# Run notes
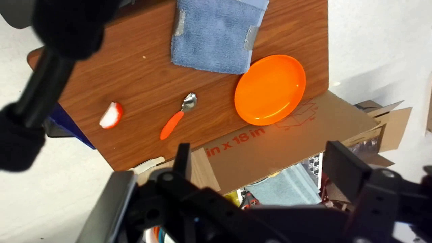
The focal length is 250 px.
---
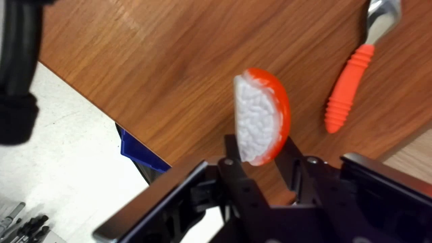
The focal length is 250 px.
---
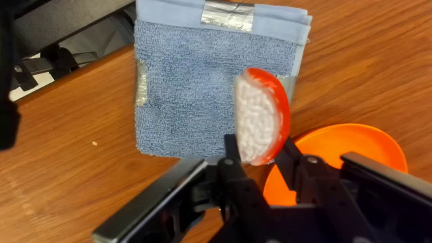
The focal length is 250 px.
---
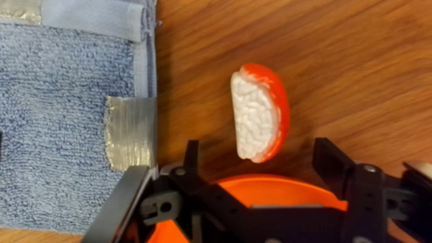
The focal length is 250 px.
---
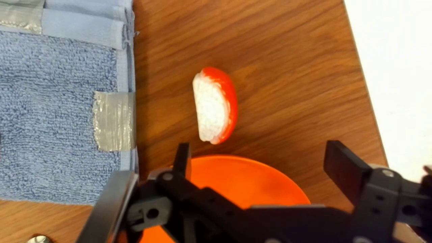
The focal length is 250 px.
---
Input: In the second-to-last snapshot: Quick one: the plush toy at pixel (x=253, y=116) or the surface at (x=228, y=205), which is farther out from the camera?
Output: the plush toy at pixel (x=253, y=116)
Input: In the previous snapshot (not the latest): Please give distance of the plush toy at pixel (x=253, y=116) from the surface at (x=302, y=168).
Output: 6.6 centimeters
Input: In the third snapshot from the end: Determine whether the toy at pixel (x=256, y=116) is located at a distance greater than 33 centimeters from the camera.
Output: no
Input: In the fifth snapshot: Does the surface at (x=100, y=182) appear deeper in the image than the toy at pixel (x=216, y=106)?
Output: yes
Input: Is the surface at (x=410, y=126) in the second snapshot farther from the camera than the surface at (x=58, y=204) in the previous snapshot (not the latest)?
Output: yes
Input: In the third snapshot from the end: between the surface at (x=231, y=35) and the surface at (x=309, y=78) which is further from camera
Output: the surface at (x=309, y=78)
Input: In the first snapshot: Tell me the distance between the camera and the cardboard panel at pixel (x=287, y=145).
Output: 55.8 centimeters
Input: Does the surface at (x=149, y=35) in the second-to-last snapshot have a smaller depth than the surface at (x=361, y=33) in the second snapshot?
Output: yes
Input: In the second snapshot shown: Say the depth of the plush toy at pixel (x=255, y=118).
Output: 14.1 centimeters
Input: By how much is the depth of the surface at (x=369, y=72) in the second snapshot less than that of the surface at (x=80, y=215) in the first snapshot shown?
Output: 116.5 centimeters
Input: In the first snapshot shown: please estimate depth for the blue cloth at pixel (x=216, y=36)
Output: 47.5 centimeters
